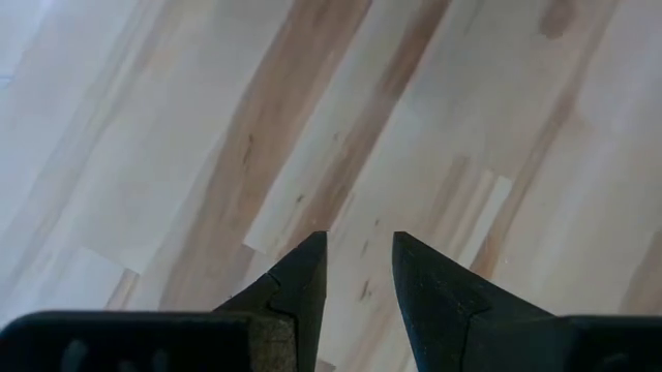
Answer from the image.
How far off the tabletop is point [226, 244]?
0 millimetres.
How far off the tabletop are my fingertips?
99 millimetres.
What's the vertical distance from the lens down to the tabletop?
209 millimetres.
